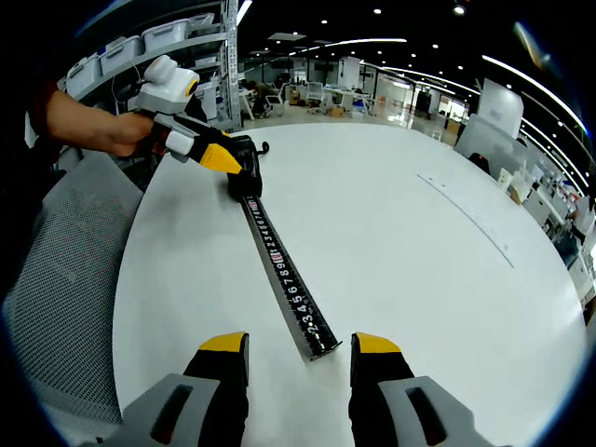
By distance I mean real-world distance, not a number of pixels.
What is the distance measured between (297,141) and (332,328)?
18.08 inches

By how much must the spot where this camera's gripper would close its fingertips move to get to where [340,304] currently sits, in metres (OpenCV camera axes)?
(0.033, 0.000, 0.046)

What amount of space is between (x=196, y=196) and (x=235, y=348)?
0.914ft

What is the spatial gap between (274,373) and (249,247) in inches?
5.38

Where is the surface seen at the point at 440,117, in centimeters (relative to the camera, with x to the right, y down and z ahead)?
(390.9, -336.0, 371.9)

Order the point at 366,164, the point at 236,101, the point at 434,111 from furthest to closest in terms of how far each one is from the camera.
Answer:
the point at 434,111
the point at 236,101
the point at 366,164

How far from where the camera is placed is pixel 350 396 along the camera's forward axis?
0.113 m

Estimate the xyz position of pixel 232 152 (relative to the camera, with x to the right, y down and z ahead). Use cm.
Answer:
(-9.2, -11.5, 23.7)

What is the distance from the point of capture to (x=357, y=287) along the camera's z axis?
185mm

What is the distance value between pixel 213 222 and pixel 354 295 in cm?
19.6

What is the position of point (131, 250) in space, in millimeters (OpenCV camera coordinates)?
(-241, 19, 205)

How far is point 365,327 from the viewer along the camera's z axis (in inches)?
6.12

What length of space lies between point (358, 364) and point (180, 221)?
278 millimetres

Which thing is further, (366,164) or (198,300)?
(366,164)

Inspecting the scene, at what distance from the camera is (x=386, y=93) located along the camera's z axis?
3871 millimetres

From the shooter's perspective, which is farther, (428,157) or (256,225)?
(428,157)

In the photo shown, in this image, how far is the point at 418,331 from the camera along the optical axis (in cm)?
14.9

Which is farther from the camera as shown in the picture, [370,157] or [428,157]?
[428,157]

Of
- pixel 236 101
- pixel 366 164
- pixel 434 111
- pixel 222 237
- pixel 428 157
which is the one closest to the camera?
pixel 222 237

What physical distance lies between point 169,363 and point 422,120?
5.946m

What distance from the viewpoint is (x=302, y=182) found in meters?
0.317

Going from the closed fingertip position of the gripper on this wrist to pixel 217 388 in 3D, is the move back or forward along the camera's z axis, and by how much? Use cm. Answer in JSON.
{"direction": "back", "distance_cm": 7.4}

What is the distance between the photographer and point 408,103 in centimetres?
383.8

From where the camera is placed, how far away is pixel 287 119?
343.4 cm

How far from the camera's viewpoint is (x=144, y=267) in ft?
0.616

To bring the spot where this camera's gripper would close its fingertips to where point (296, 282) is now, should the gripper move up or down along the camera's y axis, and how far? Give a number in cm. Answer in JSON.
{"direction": "up", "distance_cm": 2.1}

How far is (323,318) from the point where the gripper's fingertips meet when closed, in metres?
0.028
